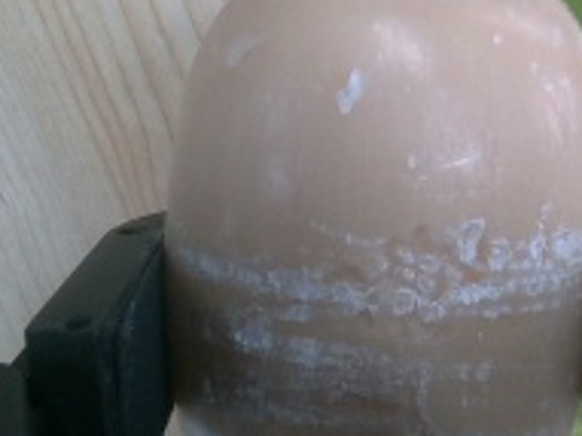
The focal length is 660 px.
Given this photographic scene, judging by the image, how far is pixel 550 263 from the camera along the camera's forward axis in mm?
76

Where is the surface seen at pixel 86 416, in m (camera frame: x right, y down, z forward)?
(-0.021, 0.021, 0.071)

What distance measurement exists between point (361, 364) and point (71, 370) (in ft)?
0.10

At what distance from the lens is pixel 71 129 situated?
176 mm

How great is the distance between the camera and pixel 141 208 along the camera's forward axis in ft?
0.60

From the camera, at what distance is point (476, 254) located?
7.3 centimetres

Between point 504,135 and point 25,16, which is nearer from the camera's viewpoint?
point 504,135

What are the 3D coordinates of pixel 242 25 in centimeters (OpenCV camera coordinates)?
(-0.5, -2.2, 7.8)

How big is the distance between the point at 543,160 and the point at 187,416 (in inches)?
2.22

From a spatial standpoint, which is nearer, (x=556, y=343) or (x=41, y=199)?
(x=556, y=343)

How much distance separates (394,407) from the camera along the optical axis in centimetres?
7.7

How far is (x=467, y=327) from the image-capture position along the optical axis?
7.5 cm

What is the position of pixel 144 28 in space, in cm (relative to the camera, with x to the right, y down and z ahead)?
(-3.6, -4.8, 17.2)

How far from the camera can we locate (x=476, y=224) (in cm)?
7.2

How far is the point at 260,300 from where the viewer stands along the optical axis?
7.7 cm

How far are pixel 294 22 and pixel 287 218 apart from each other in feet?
0.07

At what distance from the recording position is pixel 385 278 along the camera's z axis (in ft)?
0.24

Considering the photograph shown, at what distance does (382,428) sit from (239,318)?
0.02 meters

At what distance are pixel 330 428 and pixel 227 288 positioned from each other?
0.02 meters

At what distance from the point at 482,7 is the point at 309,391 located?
0.05m

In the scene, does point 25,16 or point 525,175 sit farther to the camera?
point 25,16
